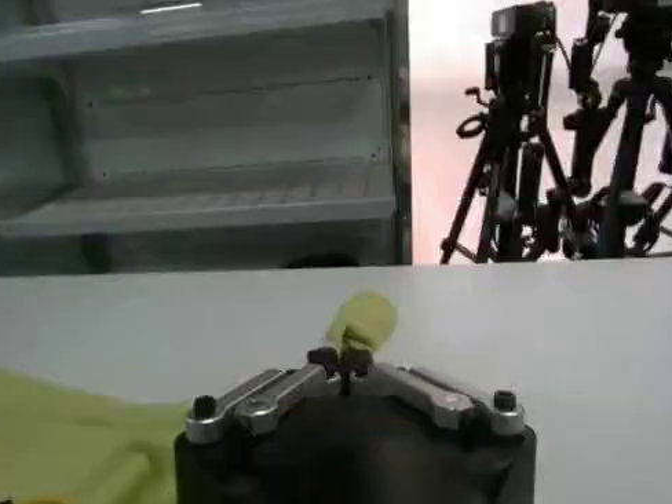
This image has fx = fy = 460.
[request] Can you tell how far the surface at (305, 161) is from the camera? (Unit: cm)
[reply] 125 cm
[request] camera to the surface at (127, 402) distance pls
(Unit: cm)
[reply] 30 cm
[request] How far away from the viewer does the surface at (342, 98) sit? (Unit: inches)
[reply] 47 in
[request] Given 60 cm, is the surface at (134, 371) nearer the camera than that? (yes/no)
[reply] Yes
